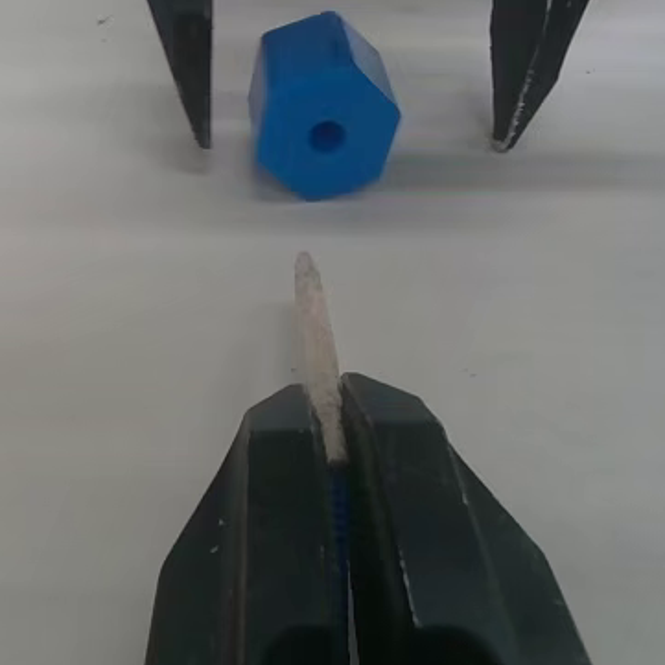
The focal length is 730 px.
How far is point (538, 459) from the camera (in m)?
0.111
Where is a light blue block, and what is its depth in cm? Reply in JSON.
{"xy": [325, 113], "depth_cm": 15.4}
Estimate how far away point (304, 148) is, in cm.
15.8
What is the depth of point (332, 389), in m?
0.097
